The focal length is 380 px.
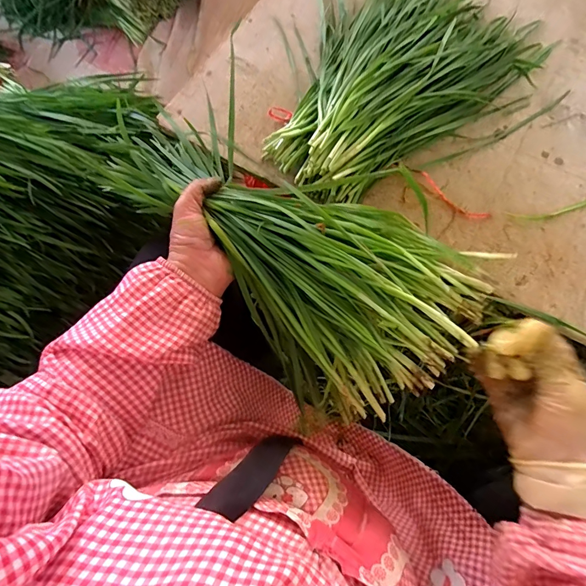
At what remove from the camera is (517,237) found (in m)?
0.465

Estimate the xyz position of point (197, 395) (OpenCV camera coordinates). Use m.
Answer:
(-0.094, 0.101, 0.374)

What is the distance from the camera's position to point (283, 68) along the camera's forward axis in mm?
556

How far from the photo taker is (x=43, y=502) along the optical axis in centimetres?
22.6

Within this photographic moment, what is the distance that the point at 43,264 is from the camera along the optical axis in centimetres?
55.5

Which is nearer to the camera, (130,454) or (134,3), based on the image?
(130,454)

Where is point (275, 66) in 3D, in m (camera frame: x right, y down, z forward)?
(-0.026, -0.333, 0.558)

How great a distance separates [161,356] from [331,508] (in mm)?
194

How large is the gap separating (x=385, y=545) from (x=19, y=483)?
266mm

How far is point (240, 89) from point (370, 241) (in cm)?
36.0

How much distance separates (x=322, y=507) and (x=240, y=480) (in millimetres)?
91

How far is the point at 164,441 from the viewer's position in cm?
35.2

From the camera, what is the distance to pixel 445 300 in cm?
32.7

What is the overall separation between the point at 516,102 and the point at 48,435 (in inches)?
26.06

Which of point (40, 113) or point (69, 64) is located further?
point (69, 64)

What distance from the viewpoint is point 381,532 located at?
32.2cm

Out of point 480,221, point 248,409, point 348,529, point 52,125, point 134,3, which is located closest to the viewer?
point 348,529

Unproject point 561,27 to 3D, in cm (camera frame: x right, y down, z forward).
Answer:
(40.4, -40.0, 57.2)

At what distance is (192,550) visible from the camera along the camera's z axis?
0.601ft

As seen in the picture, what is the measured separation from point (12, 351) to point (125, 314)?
309 mm

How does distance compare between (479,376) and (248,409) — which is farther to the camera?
(248,409)

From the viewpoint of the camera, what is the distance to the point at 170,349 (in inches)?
12.48

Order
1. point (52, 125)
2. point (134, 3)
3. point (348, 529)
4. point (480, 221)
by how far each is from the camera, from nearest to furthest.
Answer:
point (348, 529) → point (480, 221) → point (52, 125) → point (134, 3)
